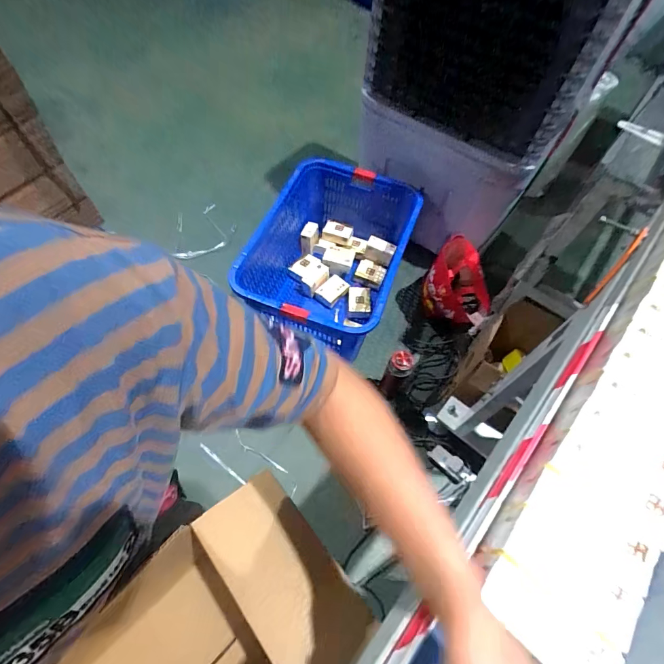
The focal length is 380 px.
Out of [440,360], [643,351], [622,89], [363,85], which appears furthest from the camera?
[622,89]

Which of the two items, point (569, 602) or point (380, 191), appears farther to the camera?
point (380, 191)

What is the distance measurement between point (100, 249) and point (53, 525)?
144 millimetres

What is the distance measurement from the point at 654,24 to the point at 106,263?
2.496 m

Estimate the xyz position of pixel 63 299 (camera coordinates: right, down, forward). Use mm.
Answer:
(-122, -15, 174)

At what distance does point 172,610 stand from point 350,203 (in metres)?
1.447

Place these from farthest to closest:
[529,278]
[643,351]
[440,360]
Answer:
[440,360]
[529,278]
[643,351]

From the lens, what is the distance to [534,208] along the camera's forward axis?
2.068 meters

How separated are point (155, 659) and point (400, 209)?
1.413 metres

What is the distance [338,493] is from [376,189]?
110.2cm

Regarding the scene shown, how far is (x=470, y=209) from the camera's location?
4.862ft

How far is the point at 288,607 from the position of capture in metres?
0.479

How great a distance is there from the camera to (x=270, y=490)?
53.9 centimetres

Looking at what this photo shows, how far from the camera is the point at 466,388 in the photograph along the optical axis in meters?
1.267

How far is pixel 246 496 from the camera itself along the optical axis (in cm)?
53.2

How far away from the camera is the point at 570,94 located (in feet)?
3.266

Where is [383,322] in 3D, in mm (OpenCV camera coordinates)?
(226, -43, 1667)

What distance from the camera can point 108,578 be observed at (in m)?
0.266

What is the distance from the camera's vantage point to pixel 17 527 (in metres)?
0.181

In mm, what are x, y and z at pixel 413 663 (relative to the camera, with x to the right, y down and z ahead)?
(72, 290, 335)

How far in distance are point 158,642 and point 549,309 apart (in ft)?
3.891

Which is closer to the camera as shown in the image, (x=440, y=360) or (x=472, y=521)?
(x=472, y=521)
